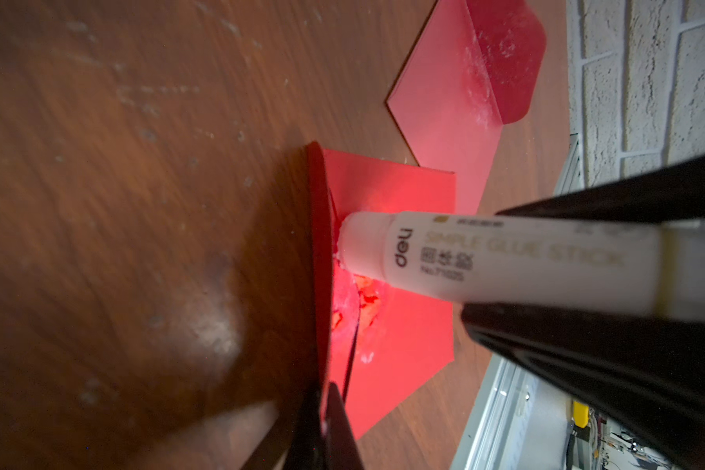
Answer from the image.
Q1. Starting your eye at the red envelope seen at x=403, y=343 in the image and moving it to the glue stick seen at x=599, y=266, does your gaze move right or left?
A1. Right.

Q2. If you trim the photo inward from its left edge, which gets cut off first, the red envelope seen at x=403, y=343 or the glue stick seen at x=599, y=266?
A2. The red envelope.

